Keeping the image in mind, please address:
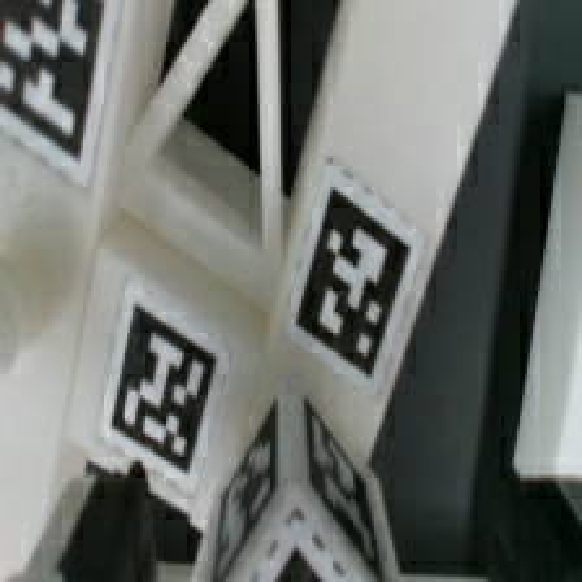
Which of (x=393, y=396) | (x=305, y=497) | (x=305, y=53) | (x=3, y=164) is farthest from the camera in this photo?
(x=393, y=396)

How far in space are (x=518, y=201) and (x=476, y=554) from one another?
4.43 inches

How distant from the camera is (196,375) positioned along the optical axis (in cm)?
10.5

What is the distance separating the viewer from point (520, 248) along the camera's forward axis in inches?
7.72

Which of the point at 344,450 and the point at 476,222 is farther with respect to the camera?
the point at 476,222

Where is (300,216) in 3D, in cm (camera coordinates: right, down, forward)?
(0.1, -0.9, 9.8)

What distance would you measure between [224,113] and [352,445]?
0.110 metres

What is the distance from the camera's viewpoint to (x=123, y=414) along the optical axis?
10.7cm

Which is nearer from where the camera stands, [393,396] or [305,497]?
[305,497]

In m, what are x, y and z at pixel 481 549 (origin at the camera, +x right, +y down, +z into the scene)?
(0.104, 0.082, 0.228)

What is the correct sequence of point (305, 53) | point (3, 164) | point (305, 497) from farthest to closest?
point (305, 53) > point (3, 164) > point (305, 497)

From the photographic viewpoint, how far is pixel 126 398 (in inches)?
4.20

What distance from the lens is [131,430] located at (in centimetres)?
10.8

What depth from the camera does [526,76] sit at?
18.1 centimetres

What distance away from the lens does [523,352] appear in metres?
0.206

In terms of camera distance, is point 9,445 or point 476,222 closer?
point 9,445

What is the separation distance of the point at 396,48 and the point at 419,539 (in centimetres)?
17.8

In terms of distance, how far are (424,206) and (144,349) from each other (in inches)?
2.83

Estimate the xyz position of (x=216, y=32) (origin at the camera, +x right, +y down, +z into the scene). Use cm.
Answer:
(-1.9, -3.5, 10.0)

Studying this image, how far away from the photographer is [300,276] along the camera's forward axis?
3.94 inches

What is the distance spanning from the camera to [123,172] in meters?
0.106

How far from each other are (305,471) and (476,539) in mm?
187

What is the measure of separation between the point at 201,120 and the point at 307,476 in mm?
128
